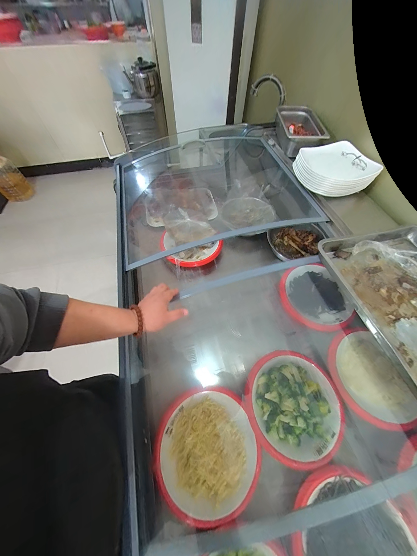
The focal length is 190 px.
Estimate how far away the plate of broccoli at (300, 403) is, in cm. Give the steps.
Opposite edges: (294, 352), (294, 470)
True size ≈ 37.4 cm
Size in pixels = 470 - 352 = 118 px
Distance = focal length * true size / size in pixels = 190 * 37.4 / 118 = 60.2 cm
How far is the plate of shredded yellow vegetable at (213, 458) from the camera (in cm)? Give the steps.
Opposite edges: (207, 387), (207, 529)
True size ≈ 40.5 cm
Size in pixels = 529 - 387 = 142 px
Distance = focal length * true size / size in pixels = 190 * 40.5 / 142 = 54.2 cm
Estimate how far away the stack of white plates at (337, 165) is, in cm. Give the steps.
Opposite edges: (297, 178), (380, 163)
True size ≈ 32.7 cm
Size in pixels = sqrt((380 - 297)^2 + (178 - 163)^2) = 84 px
Distance = focal length * true size / size in pixels = 190 * 32.7 / 84 = 74.0 cm
